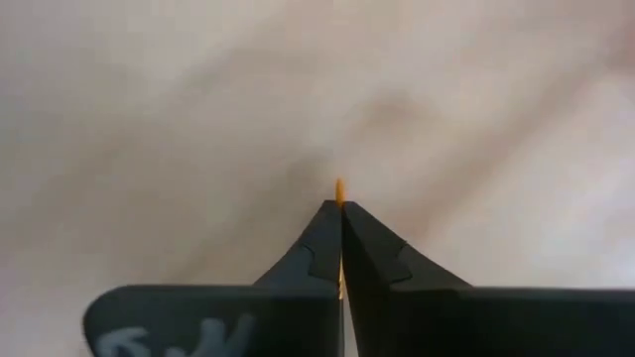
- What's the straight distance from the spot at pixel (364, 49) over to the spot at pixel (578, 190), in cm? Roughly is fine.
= 10
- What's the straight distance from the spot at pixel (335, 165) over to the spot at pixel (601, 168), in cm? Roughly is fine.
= 11
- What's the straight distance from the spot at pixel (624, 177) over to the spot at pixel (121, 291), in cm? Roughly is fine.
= 17
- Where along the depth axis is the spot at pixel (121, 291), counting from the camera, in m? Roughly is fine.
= 0.03
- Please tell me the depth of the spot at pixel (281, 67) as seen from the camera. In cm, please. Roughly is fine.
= 11
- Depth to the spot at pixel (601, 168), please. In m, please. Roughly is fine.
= 0.13
